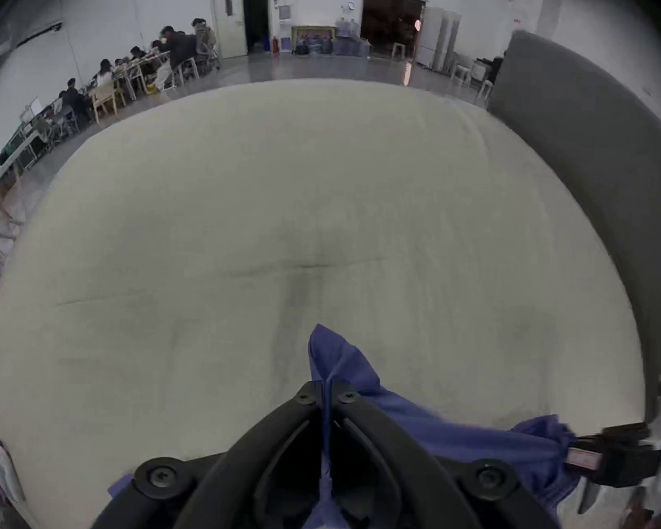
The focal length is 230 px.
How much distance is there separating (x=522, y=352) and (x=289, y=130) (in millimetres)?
578

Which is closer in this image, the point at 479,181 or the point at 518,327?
the point at 518,327

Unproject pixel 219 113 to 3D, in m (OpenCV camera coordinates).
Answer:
(-0.310, -0.437, 0.524)

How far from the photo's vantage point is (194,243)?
0.916ft

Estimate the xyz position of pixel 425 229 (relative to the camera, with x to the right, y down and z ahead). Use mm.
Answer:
(138, -52, 317)

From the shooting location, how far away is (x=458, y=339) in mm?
233

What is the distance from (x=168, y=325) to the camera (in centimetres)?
21.7

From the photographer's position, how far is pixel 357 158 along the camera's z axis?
1.314ft

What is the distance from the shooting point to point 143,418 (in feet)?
0.512

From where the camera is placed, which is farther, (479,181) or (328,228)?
(479,181)

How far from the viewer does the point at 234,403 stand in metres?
0.184

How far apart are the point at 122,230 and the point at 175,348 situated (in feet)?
0.833

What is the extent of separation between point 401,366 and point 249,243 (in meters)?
0.230

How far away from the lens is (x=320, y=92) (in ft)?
2.051

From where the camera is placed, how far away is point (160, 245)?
0.899 ft

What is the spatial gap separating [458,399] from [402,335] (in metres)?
0.098

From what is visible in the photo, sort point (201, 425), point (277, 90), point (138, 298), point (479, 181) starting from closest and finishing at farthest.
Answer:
1. point (201, 425)
2. point (138, 298)
3. point (479, 181)
4. point (277, 90)

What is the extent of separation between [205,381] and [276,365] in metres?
0.077

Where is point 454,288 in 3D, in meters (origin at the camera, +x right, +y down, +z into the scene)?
(0.158, 0.029, 0.268)

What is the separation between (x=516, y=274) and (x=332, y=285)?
0.291 meters

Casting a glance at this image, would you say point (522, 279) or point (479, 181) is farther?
point (479, 181)

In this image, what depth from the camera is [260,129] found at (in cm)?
45.3

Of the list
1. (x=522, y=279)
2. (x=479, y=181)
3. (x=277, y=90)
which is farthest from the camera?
(x=277, y=90)
